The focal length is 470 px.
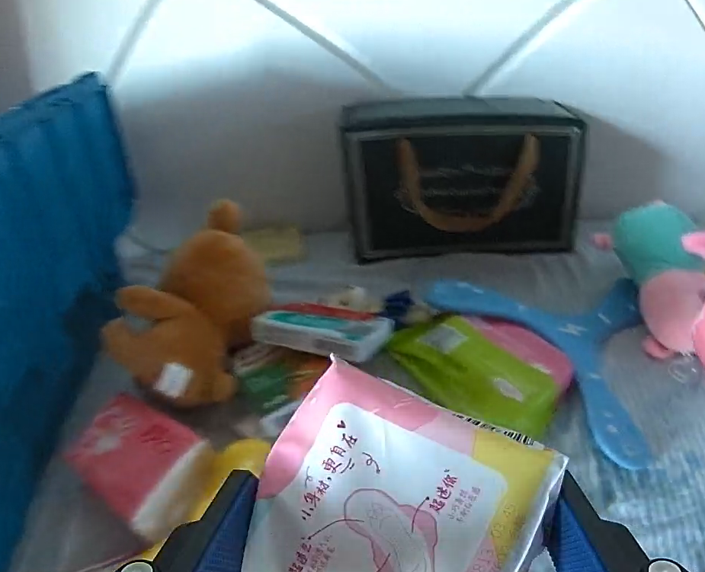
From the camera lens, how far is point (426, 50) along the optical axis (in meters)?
0.56

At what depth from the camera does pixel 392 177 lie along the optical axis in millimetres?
524

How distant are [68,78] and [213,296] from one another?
1.592 feet

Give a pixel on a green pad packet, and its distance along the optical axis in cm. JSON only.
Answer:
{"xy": [472, 373], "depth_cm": 36.8}

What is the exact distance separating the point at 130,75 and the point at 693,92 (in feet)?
2.70

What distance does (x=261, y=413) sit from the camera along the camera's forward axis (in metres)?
0.35

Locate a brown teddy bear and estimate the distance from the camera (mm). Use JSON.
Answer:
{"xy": [198, 312], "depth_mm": 402}

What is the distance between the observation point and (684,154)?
1.922ft

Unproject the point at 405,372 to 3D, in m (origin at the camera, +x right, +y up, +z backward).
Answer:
(0.049, -0.079, -0.423)

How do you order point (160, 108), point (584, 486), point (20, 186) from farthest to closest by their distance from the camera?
point (160, 108), point (20, 186), point (584, 486)

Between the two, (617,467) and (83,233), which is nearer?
(617,467)

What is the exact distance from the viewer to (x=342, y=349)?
380 mm

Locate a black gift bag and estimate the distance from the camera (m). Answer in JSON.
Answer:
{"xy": [465, 179], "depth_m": 0.516}

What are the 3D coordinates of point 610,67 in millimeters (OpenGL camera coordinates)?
(347, 322, -535)

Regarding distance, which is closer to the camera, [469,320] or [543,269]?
[469,320]

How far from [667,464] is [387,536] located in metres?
0.33

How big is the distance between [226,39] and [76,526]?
1.922ft

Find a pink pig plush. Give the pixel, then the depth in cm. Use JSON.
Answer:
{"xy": [663, 259], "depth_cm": 39.8}

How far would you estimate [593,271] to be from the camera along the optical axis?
1.710 ft

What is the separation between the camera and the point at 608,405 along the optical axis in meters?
0.34

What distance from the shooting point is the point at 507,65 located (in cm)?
55.7

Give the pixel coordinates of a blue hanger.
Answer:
(596, 385)
